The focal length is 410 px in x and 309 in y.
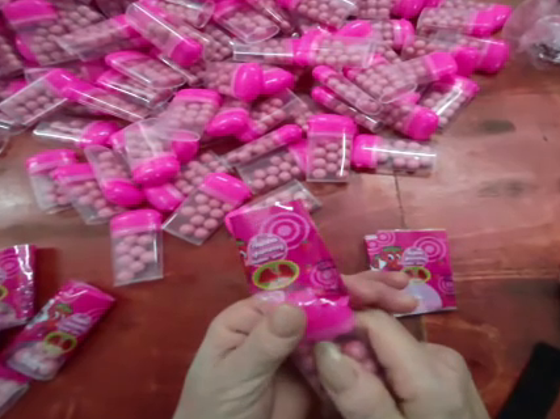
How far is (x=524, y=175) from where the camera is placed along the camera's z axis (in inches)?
12.05

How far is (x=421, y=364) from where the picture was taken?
7.14 inches

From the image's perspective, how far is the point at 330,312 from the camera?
7.39 inches

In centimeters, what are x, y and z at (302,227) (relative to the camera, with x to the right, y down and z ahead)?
(1.2, 1.0, 19.9)

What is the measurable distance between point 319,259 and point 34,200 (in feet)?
0.98

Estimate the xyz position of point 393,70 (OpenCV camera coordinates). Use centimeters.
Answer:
(9.3, -15.2, 31.0)

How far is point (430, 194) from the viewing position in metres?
0.32

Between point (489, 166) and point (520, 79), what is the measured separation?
12.2cm

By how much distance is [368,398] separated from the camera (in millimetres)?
182

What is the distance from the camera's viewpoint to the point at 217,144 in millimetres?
375

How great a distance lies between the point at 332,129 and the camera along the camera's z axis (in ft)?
1.09

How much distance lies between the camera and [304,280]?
19.7 cm

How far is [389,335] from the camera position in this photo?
19.0 centimetres

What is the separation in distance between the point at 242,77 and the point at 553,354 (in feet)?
1.12

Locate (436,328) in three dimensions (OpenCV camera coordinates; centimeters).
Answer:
(10.9, 10.6, 29.4)

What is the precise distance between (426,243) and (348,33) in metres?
0.24
